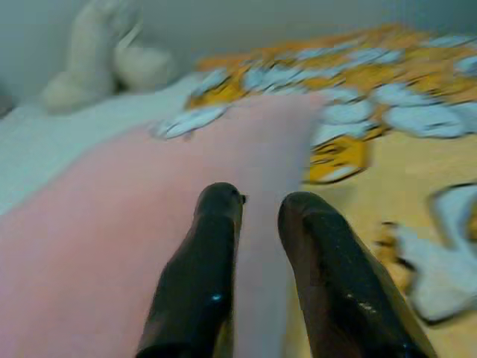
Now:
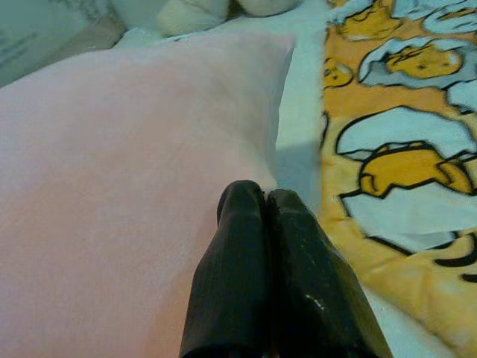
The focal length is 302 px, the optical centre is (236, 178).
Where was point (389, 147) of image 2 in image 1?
hidden
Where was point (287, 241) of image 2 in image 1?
on the gripper
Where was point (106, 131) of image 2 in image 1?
out of view
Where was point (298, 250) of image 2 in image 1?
on the gripper
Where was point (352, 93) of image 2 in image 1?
hidden
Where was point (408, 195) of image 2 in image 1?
hidden
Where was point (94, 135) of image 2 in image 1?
out of view
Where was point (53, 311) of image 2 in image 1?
out of view
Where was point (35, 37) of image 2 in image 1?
out of view
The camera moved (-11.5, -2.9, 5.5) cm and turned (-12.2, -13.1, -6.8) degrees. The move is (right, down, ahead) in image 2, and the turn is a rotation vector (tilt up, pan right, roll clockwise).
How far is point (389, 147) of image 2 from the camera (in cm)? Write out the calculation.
In image 1: hidden, so can't triangulate
Depth by eye ≈ 33.8 cm
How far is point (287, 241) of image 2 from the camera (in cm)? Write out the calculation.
In image 1: it moves with the camera, so can't triangulate
Depth by eye ≈ 6.4 cm
